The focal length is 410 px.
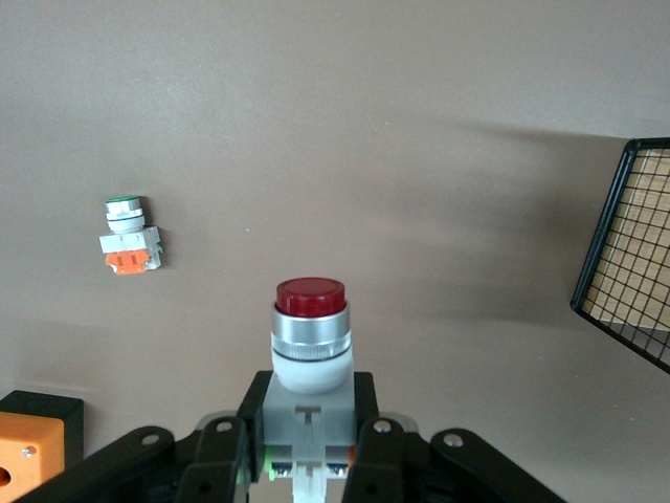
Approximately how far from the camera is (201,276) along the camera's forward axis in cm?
36.9

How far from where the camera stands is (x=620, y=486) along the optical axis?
435 mm

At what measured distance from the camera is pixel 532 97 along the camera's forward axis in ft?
1.090

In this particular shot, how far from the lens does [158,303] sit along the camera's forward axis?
37.6cm

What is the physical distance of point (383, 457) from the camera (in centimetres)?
9.9

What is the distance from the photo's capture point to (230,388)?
1.311 ft

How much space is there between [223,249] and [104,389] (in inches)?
7.57

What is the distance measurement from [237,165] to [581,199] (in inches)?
11.87

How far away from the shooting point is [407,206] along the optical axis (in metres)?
0.355

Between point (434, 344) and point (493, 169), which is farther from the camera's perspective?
point (434, 344)

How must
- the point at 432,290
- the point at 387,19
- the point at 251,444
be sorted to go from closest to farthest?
the point at 251,444 < the point at 387,19 < the point at 432,290

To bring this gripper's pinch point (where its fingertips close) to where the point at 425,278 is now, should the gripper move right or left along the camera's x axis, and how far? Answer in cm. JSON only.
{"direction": "right", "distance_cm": 9.0}

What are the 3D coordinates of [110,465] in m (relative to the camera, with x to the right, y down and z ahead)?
(-0.056, 0.051, 0.098)

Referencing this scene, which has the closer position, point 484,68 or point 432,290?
point 484,68

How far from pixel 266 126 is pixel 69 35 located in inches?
6.55

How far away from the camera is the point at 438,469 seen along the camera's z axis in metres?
0.106

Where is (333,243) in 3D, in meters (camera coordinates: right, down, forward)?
(-0.004, -0.011, 0.362)

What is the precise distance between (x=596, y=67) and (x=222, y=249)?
0.348 m

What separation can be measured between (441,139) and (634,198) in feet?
0.559

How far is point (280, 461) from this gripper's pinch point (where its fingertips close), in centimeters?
3.1

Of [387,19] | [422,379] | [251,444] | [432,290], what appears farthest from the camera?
[422,379]

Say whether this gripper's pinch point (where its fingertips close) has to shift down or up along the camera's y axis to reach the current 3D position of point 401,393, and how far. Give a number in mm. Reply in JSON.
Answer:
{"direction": "down", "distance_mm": 75}

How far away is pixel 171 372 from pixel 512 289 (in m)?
0.336

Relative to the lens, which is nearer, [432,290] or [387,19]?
[387,19]

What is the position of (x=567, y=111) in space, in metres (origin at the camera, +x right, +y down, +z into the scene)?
(0.191, -0.120, 0.335)

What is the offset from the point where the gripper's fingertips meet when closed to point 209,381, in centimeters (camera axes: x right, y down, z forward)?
(-11.6, 6.2, 23.3)

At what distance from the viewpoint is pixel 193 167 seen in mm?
344
